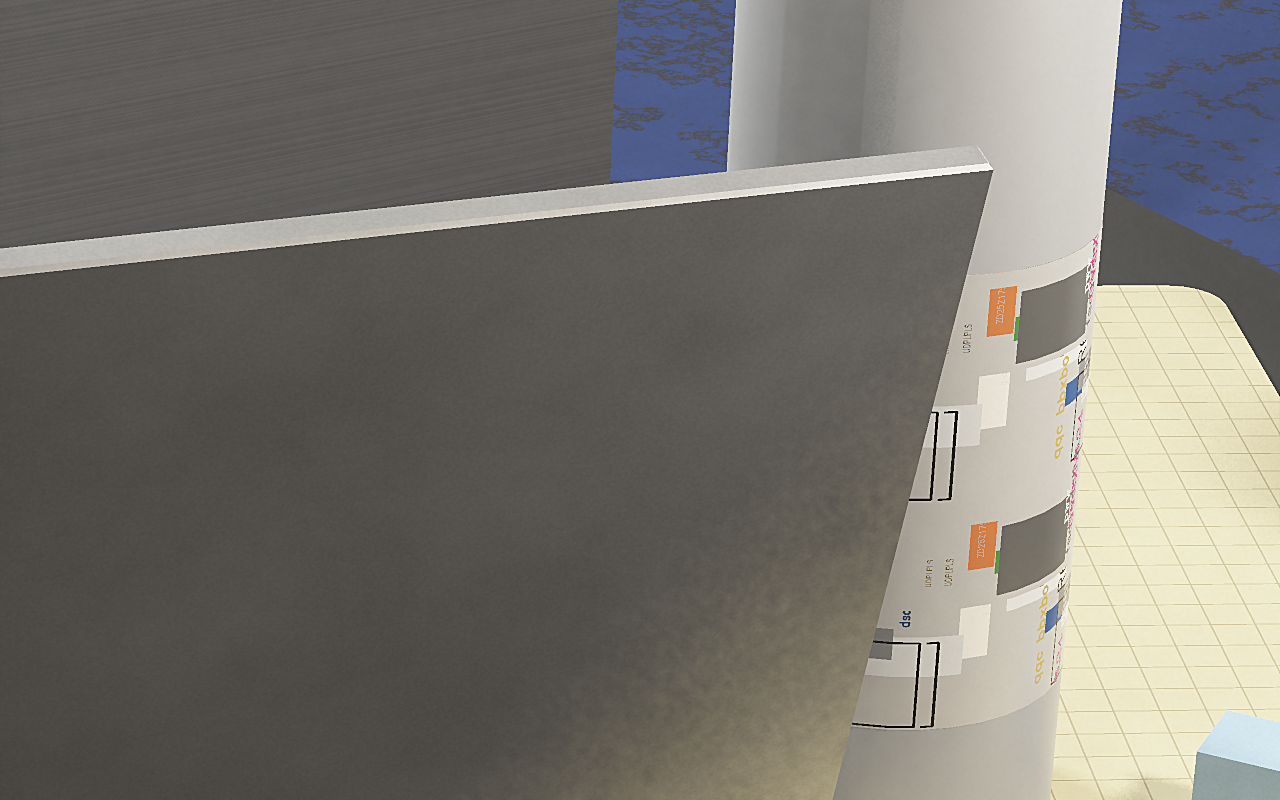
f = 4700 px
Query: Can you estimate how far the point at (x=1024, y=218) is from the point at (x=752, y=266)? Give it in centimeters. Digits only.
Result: 12.8
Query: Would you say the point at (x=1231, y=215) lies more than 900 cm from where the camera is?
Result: no
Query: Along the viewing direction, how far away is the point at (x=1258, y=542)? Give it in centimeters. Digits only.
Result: 129.9
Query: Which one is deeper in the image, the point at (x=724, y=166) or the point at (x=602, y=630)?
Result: point at (x=724, y=166)
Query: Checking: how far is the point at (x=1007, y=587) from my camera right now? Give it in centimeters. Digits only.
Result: 109.5
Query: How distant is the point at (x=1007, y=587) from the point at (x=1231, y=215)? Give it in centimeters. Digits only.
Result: 281.0
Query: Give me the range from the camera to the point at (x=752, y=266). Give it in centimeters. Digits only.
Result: 94.5
